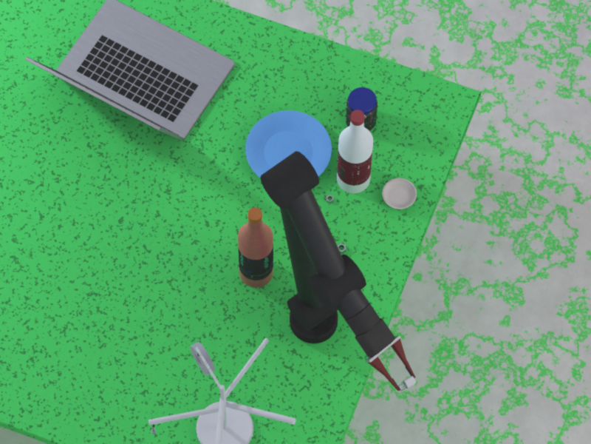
how far is the bowl seen at (x=399, y=193) from the plate seen at (x=286, y=140) in real life
[m] 0.29 m
how far is the spot at (x=281, y=150) from the laptop seen at (x=144, y=69) in real life
[m] 0.38 m
how far is the bottle seen at (x=255, y=251) from the spot at (x=290, y=188) in real life
[m] 0.41 m
how far is the spot at (x=355, y=179) from the spot at (x=513, y=158) in real life
[m] 1.00 m
how far is the spot at (x=390, y=189) from the spot at (x=312, y=144) in real life
[m] 0.21 m
What's the z-distance of the plate seen at (x=286, y=140) from the camera, in m? 5.23 m
